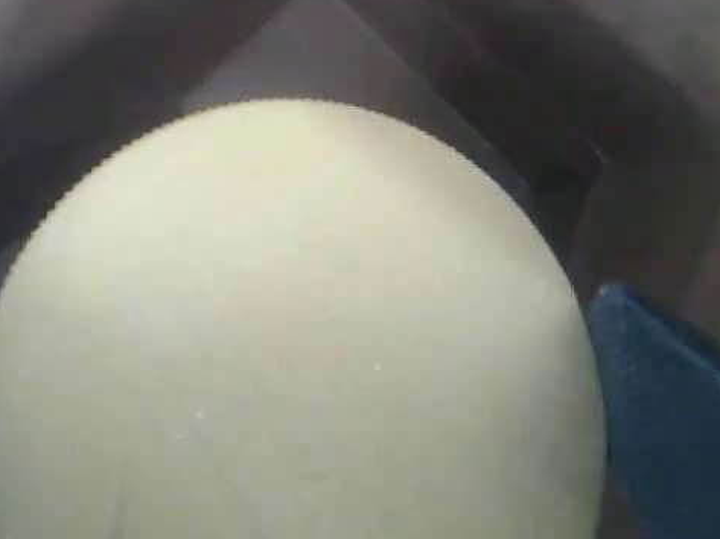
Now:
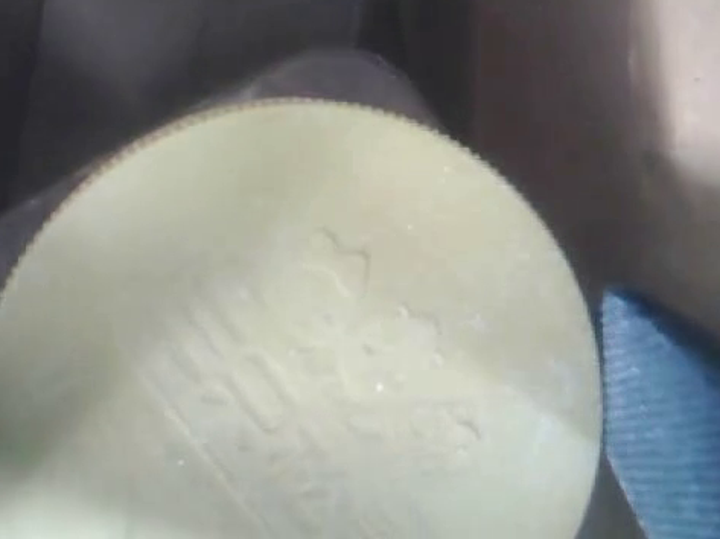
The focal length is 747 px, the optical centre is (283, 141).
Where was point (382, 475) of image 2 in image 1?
out of view
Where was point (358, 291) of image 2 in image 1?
out of view
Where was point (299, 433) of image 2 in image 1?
out of view
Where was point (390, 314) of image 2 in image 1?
out of view
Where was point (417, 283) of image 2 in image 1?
out of view
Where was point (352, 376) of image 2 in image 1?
out of view
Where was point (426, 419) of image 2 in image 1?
out of view
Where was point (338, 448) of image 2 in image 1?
out of view
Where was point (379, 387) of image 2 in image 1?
out of view
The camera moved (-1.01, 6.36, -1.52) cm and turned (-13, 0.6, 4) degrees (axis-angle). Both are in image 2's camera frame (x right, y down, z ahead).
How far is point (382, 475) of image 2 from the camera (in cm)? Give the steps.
Same point in image 1: out of view, so can't triangulate
Depth by eye ≈ 10.0 cm
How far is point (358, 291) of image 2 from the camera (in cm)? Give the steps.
Same point in image 1: out of view, so can't triangulate
Depth by eye ≈ 10.0 cm
